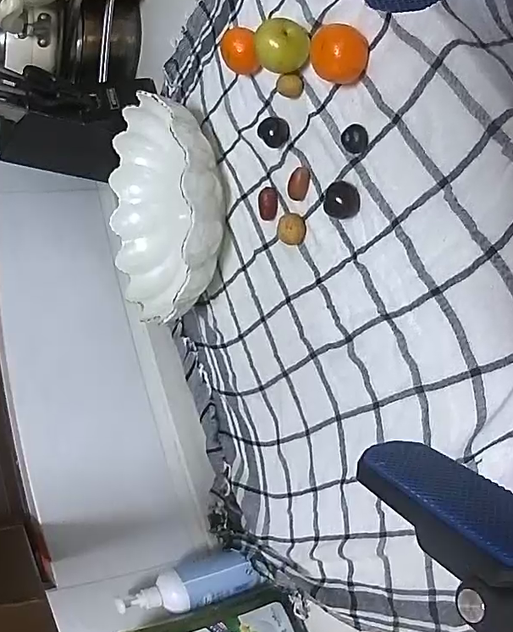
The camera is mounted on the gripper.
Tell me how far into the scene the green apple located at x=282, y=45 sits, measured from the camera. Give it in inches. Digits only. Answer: 14.8
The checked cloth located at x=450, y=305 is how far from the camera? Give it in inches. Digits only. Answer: 12.8
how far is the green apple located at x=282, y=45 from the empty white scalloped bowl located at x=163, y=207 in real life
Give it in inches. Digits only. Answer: 14.2
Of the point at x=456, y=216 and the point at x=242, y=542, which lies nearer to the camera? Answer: point at x=456, y=216
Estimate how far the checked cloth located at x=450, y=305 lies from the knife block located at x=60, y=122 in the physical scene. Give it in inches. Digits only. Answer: 21.3
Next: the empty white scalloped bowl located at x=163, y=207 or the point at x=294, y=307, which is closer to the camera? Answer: point at x=294, y=307
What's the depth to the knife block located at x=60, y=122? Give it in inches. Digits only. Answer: 24.2
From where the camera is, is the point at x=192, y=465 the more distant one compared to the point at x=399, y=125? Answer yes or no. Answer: yes
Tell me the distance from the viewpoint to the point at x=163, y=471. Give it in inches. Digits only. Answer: 26.7
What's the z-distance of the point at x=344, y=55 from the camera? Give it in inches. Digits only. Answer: 13.1
